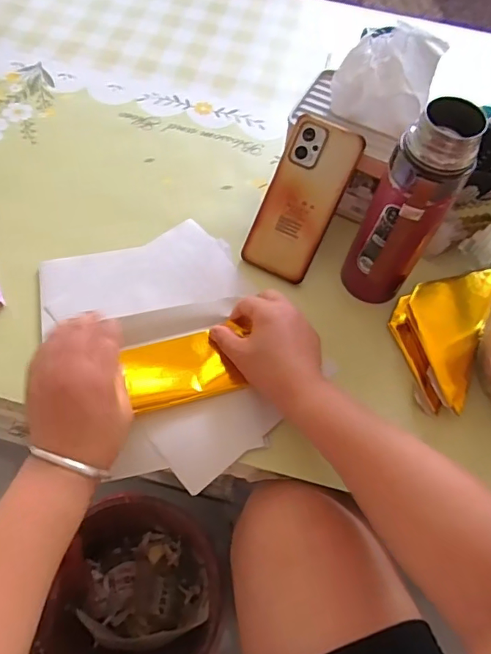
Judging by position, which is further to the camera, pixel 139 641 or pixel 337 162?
pixel 139 641

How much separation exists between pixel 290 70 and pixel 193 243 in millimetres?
335

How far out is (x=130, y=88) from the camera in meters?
0.67

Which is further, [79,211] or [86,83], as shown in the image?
[86,83]

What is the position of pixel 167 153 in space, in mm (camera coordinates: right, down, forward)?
(-100, -224, 619)

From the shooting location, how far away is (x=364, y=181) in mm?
523

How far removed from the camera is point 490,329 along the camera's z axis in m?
0.49

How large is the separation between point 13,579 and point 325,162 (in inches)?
17.60

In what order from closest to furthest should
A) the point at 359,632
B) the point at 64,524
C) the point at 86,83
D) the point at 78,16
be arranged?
the point at 64,524 → the point at 359,632 → the point at 86,83 → the point at 78,16

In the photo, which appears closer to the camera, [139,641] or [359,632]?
[359,632]

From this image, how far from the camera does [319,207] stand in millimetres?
506

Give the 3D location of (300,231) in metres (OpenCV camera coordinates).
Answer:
(0.059, -0.103, 0.516)

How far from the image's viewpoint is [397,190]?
0.40 metres

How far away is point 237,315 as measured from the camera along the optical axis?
467mm

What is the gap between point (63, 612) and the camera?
59.9 cm

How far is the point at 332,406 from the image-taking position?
381 millimetres

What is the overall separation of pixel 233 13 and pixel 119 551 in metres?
0.85

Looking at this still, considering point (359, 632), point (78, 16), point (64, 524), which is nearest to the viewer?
point (64, 524)

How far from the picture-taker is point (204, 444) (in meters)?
0.44

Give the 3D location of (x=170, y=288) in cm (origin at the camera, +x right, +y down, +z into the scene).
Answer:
(-8.1, -4.1, 51.8)

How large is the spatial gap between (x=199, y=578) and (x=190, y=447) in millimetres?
392

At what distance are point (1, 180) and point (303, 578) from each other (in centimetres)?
55.3

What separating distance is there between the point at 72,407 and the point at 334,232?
0.36m
